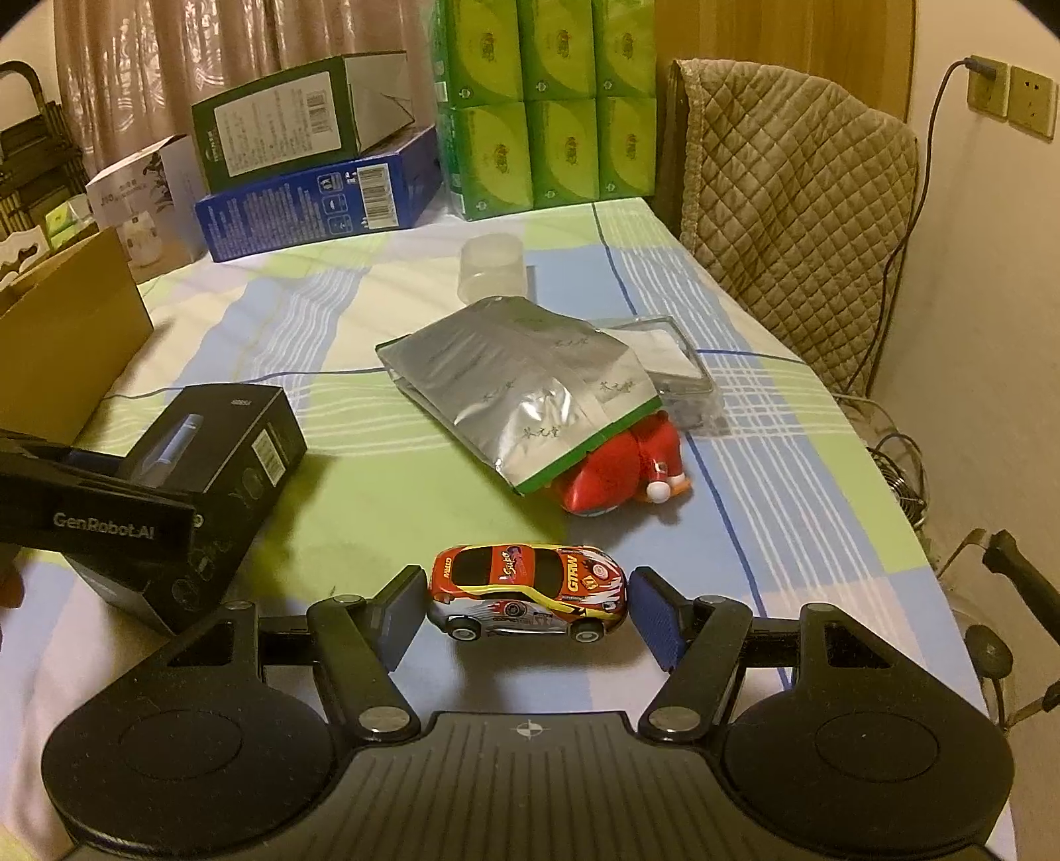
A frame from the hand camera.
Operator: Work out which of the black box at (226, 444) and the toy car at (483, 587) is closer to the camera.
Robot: The toy car
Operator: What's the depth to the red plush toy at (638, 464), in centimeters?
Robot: 20.2 centimeters
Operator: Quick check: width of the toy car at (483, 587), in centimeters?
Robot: 2.5 centimeters
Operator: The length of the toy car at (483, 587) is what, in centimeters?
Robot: 5.5 centimeters
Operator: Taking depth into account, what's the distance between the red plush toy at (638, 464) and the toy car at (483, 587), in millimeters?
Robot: 98 millimeters
